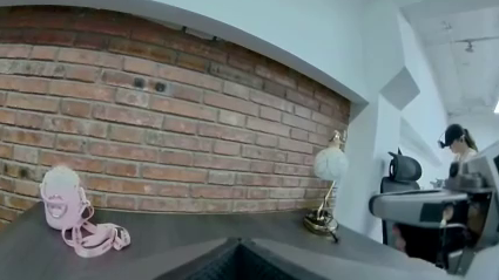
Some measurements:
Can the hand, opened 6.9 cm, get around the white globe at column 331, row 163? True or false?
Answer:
False
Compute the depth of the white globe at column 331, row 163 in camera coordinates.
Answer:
Looks like 0.595 m.
